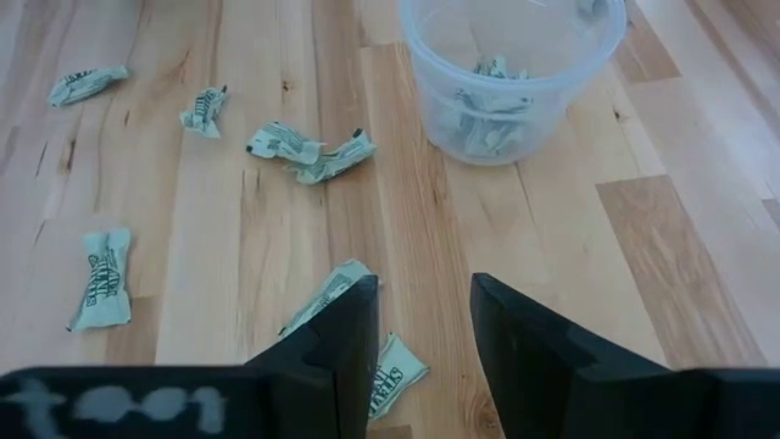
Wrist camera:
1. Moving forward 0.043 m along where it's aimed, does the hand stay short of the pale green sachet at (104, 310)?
Yep.
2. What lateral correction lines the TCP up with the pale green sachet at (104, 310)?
Roughly 0.170 m left for the pale green sachet at (104, 310).
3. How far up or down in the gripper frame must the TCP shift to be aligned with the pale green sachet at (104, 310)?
Approximately 0.063 m down.
